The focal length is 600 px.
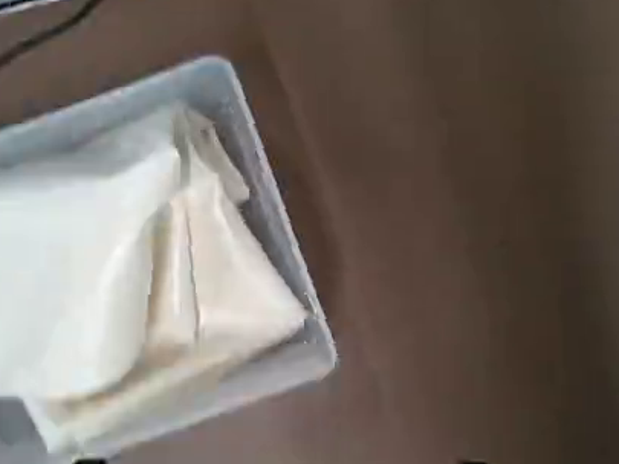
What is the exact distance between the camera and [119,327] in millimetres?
422

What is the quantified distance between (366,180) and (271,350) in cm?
17.1

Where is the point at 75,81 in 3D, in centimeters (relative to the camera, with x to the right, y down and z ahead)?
(-20.3, -13.0, 52.8)

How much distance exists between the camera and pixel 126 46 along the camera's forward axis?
1.733 feet

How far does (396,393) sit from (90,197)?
1.030 feet

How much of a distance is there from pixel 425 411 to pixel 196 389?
0.215 metres

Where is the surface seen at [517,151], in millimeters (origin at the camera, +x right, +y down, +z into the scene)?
(187, -72, 538)

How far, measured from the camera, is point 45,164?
41.9cm

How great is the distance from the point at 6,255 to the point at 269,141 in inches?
9.21

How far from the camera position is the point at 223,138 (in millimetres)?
528

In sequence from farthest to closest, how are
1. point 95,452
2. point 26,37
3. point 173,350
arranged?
point 26,37
point 173,350
point 95,452

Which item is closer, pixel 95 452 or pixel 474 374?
pixel 95 452

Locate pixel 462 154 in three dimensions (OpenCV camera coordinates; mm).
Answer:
(137, -69, 536)

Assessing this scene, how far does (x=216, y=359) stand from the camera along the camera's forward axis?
46.9 cm

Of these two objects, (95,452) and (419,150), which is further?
(419,150)

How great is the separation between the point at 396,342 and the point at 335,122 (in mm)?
205

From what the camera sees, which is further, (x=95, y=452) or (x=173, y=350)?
(x=173, y=350)

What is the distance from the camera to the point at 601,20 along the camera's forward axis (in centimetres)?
53.9

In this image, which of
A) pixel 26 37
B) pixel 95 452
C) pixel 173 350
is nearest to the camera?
pixel 95 452

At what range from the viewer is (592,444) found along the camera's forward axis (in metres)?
0.536

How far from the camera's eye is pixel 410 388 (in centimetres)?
53.5

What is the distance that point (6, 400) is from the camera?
0.527 metres

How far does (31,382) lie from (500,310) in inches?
15.54
